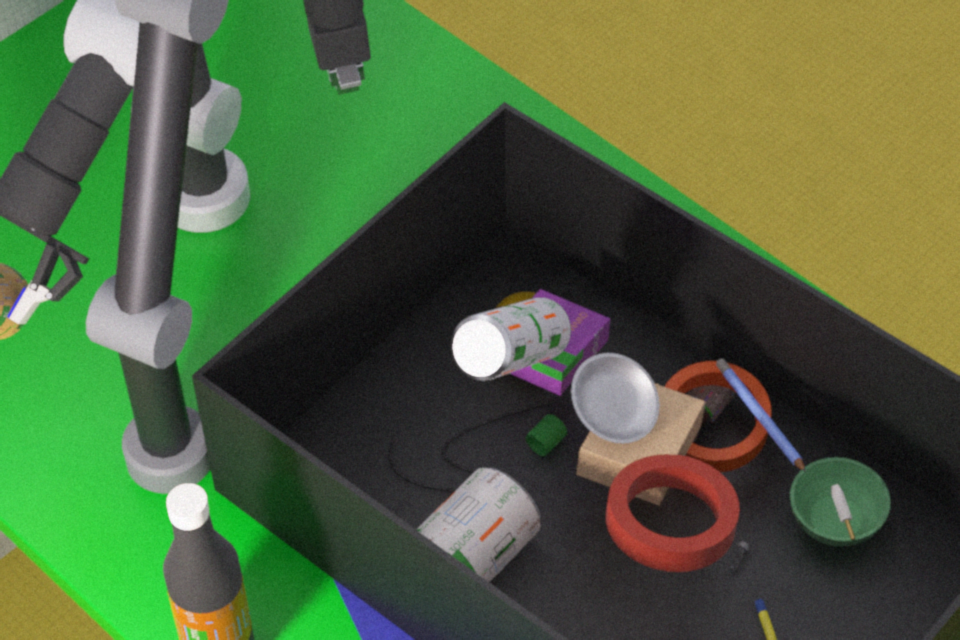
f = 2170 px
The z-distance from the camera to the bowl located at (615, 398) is 184 cm.
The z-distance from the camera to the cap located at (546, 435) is 191 cm.
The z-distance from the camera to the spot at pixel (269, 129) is 218 cm.
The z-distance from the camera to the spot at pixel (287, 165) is 215 cm.
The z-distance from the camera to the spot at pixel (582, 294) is 204 cm.
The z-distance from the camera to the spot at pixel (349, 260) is 188 cm.
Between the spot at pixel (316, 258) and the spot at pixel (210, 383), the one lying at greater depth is the spot at pixel (316, 258).
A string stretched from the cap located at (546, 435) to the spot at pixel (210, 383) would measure 31 cm.
